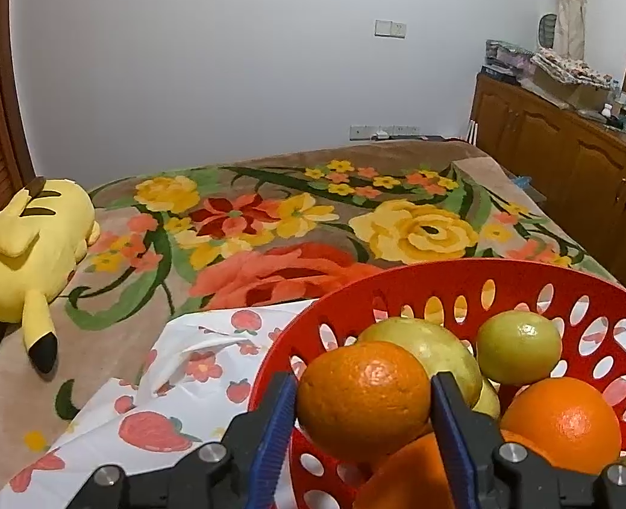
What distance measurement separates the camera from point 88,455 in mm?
216

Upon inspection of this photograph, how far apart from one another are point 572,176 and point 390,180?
0.931 meters

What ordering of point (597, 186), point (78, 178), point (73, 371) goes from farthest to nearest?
point (78, 178) > point (597, 186) > point (73, 371)

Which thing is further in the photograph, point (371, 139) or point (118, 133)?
point (371, 139)

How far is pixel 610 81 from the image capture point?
1.184m

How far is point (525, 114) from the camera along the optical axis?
1550mm

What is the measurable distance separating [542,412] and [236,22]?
1.831 meters

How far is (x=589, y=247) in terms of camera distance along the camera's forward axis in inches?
50.67

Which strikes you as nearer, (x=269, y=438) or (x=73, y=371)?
(x=269, y=438)

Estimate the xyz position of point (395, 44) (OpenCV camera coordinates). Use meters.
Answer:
(0.391, -1.114, 1.688)

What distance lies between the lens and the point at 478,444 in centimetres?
7.2

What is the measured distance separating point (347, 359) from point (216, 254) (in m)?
0.756

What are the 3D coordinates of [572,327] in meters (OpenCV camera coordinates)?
(0.172, 0.047, 0.200)

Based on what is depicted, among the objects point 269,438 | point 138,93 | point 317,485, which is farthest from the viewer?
point 138,93

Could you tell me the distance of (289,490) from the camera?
123mm

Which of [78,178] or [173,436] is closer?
[173,436]

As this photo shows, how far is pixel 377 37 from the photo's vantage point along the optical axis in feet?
5.411

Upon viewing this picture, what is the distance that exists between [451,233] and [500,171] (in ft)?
1.695

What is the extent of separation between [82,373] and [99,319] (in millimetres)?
127

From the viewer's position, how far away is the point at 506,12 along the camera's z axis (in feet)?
5.284

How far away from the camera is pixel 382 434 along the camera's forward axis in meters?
0.093

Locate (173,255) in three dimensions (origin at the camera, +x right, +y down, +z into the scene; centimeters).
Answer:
(-32.5, -0.2, 82.1)

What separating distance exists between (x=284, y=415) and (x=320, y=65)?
6.178 feet
